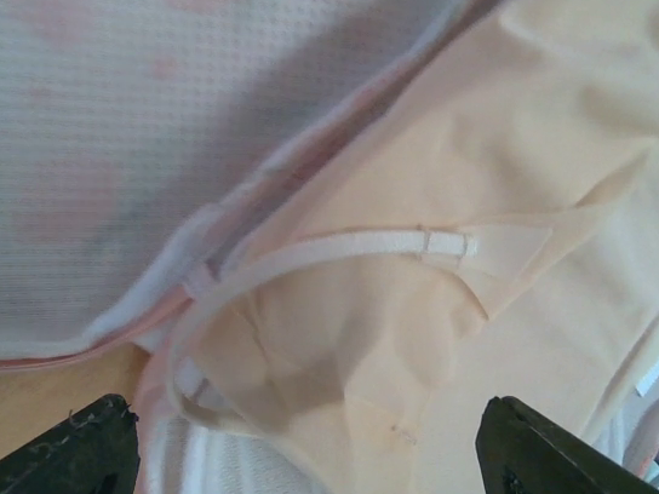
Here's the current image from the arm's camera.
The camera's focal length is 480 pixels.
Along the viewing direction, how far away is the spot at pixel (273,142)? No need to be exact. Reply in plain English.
That's 138 mm.
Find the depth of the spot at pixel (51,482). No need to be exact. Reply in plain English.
That's 62 mm.
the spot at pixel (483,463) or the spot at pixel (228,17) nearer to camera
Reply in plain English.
The spot at pixel (483,463) is in front.
